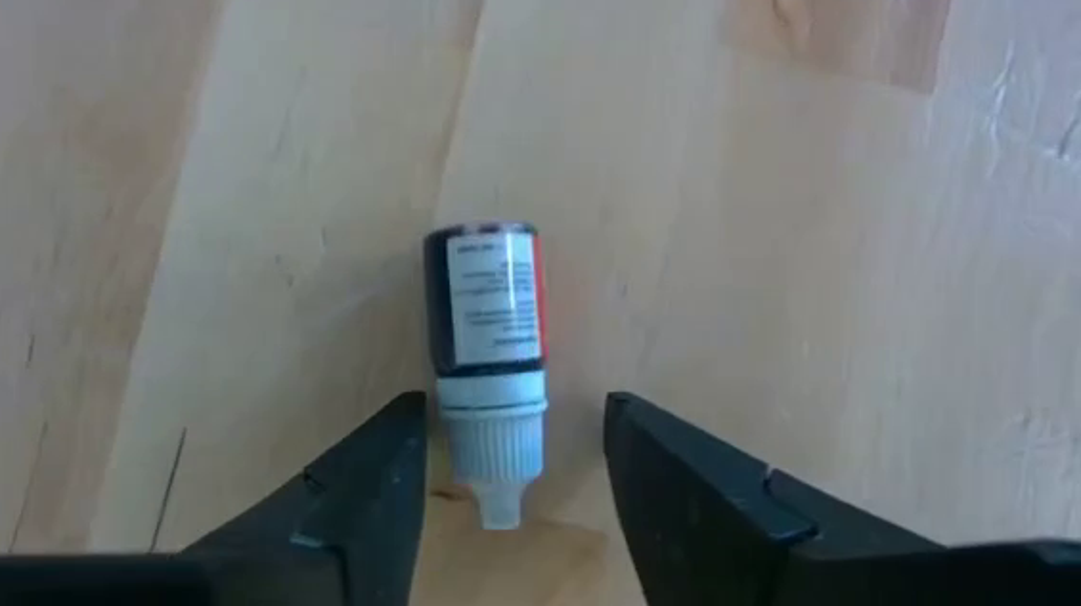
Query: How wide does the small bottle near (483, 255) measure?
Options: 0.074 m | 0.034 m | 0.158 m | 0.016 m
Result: 0.016 m
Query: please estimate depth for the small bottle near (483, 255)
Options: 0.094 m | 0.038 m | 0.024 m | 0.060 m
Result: 0.094 m
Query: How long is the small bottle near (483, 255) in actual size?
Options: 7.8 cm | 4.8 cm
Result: 4.8 cm
